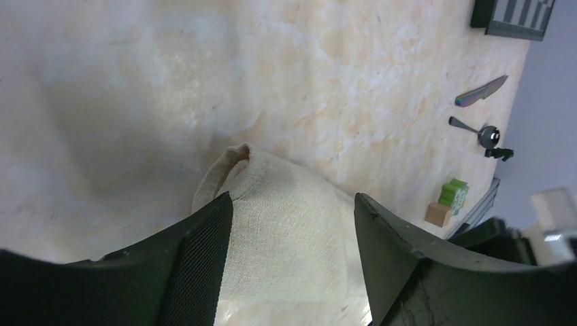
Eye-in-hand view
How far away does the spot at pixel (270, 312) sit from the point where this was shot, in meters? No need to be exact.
Roughly 0.22 meters from the viewpoint.
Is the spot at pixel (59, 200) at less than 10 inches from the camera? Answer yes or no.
Yes.
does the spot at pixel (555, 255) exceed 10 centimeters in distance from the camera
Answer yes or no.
Yes.
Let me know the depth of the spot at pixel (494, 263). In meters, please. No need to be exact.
Roughly 0.06 meters.
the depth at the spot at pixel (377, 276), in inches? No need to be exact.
The depth is 4 inches.
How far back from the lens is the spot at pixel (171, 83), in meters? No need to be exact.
Looks like 0.13 meters.
